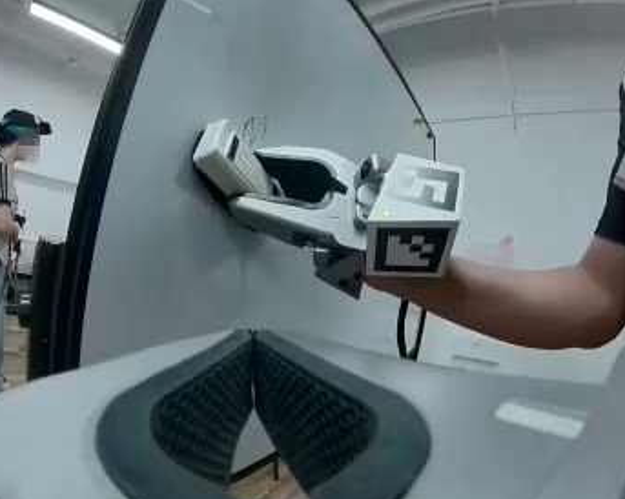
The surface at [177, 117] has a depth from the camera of 20.8 centimetres.
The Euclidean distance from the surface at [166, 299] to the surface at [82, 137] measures 410.7 centimetres.
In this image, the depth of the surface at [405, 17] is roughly 153.3 centimetres.
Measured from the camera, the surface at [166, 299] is 22.9 centimetres away.
